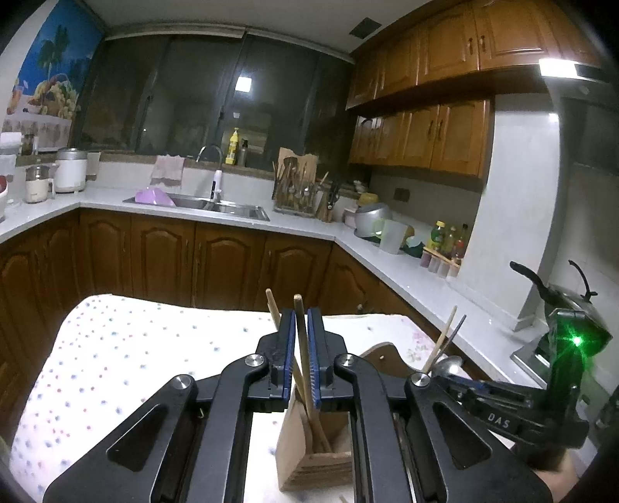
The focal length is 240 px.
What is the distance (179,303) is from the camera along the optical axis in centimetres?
118.3

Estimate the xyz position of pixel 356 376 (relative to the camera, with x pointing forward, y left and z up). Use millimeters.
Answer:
(71, -20, -41)

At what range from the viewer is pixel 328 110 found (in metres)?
1.694

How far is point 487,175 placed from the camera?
0.689 meters

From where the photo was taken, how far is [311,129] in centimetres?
171.2

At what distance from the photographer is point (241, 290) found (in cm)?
124.9

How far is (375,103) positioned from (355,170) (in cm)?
66.1

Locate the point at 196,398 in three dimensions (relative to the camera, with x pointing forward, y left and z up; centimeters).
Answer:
(6.2, 3.3, -4.7)

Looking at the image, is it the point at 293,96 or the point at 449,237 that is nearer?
the point at 449,237

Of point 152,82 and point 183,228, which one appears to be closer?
point 183,228

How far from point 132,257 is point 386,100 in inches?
67.64

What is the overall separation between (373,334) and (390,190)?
145.8cm

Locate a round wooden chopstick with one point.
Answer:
(304,360)

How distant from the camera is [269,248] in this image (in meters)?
1.212

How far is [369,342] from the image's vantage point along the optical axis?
1.589 ft

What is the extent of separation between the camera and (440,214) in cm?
121.1

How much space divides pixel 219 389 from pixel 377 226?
1277mm
